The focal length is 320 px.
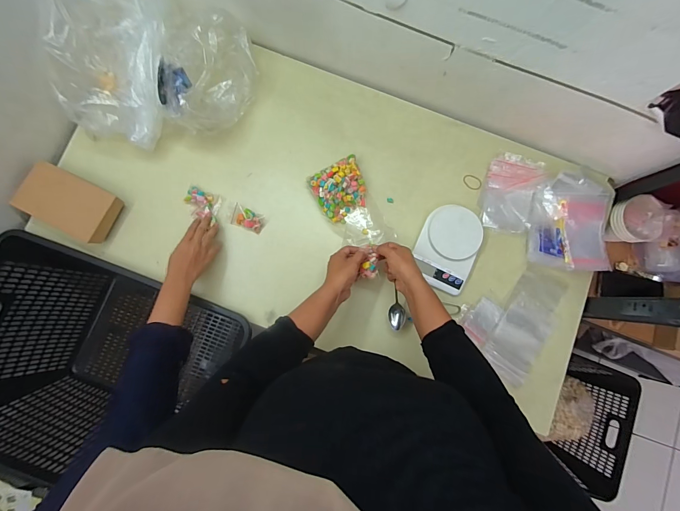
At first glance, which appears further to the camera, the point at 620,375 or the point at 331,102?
the point at 620,375

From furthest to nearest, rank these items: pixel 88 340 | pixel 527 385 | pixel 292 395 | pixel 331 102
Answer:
pixel 88 340 > pixel 331 102 > pixel 527 385 > pixel 292 395

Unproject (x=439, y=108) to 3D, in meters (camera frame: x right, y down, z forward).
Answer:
(0.232, -0.340, 0.744)

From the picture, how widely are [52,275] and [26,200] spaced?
0.22 meters

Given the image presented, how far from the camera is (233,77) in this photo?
719 millimetres

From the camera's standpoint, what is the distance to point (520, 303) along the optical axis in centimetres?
70.1

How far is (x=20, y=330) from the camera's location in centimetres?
77.5

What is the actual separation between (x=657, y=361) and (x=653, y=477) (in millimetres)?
599

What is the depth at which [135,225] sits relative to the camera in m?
0.73

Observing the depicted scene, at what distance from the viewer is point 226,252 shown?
71.5 cm

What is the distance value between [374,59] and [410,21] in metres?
0.13

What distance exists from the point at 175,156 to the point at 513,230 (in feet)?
2.59

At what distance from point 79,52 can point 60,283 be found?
1.842 feet

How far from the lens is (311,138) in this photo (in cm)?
74.6

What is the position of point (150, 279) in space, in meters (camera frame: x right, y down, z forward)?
(-0.426, 0.055, 0.718)

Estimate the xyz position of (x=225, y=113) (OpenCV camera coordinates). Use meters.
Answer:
(-0.241, -0.298, 0.674)

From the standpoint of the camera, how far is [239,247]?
2.335 ft

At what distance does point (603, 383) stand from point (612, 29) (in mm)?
1245

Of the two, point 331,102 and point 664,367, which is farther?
point 664,367

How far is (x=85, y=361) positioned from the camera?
927mm

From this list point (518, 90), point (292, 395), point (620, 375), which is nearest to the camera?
point (292, 395)

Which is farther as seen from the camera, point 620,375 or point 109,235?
point 620,375

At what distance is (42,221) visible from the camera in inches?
27.53
